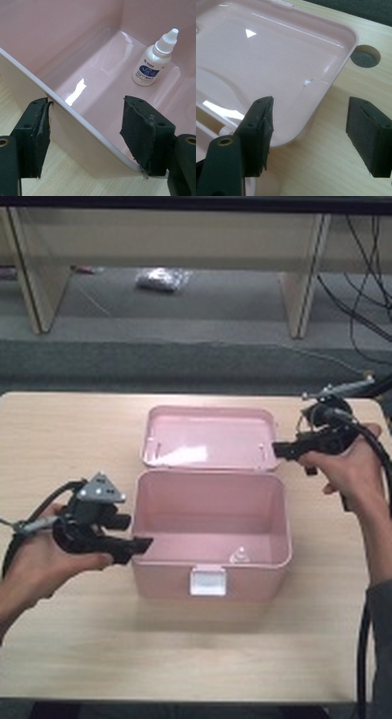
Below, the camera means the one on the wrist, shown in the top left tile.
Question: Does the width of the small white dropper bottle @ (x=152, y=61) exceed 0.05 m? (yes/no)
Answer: No.

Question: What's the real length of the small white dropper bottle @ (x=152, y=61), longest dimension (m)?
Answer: 0.080

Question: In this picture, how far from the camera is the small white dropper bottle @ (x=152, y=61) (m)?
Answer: 0.211

